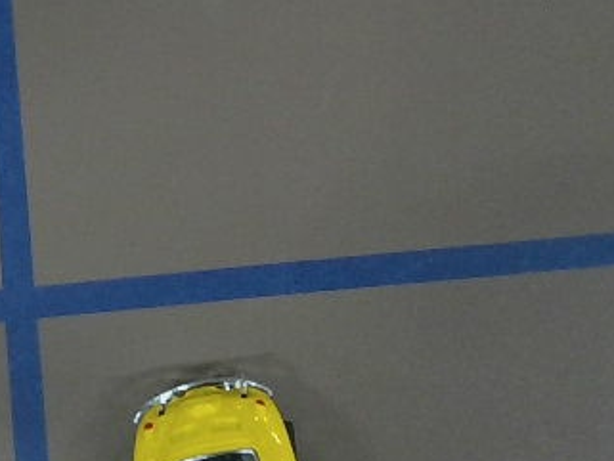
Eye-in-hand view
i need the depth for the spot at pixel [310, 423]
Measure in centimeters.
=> 27.0
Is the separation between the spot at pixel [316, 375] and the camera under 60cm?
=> yes
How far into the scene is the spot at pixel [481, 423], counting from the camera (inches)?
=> 10.8
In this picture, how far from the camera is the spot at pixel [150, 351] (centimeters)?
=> 26.9
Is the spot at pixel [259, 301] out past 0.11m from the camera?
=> yes
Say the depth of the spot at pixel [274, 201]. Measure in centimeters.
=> 27.6
